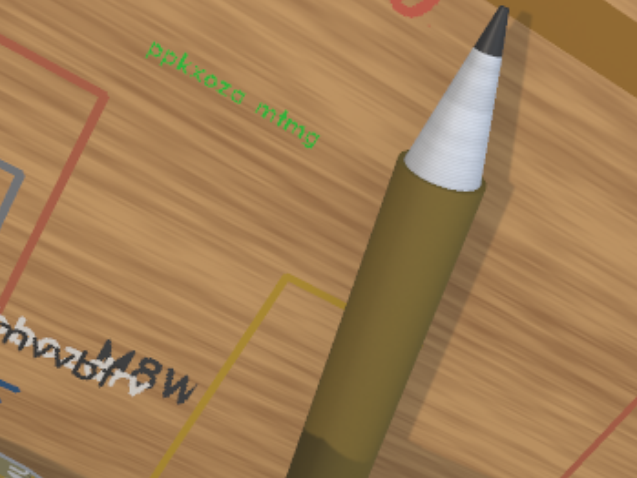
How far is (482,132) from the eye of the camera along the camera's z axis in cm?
14.1

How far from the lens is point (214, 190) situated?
159 millimetres

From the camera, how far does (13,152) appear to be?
0.16m

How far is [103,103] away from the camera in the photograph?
15.2 cm

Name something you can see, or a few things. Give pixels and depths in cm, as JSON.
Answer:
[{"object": "marker", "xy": [384, 323], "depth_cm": 15.3}]

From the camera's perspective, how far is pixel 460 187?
0.14m

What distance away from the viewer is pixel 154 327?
172 mm
